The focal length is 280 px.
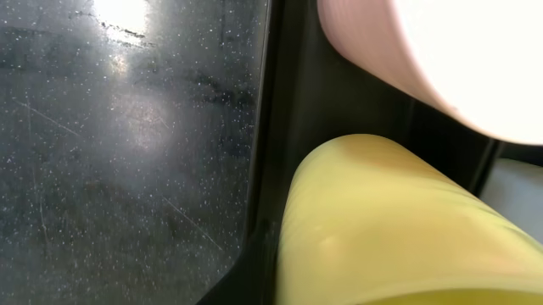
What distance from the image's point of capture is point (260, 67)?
128 mm

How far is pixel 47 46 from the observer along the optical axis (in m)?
0.115

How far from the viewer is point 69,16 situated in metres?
0.113

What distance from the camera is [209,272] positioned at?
16.2 centimetres

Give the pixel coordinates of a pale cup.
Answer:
(441, 58)

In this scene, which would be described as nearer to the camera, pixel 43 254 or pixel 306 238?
pixel 306 238

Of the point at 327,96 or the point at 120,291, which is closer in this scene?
the point at 327,96

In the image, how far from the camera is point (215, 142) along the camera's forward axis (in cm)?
13.7

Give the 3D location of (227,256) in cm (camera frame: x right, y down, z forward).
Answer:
(-2.2, 6.0, 16.0)

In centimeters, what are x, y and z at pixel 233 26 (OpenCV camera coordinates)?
(-1.4, -5.6, 12.1)

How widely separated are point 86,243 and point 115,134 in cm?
6.5

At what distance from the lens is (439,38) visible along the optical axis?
0.049 m

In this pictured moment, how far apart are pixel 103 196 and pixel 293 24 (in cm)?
12.5

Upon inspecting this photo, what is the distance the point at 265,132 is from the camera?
13.7 cm

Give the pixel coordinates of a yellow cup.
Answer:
[383,229]

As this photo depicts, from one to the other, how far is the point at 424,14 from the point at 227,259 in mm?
151

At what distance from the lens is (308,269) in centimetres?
6.1

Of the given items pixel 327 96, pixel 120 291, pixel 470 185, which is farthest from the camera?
pixel 120 291

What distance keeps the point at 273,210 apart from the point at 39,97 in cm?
12.3
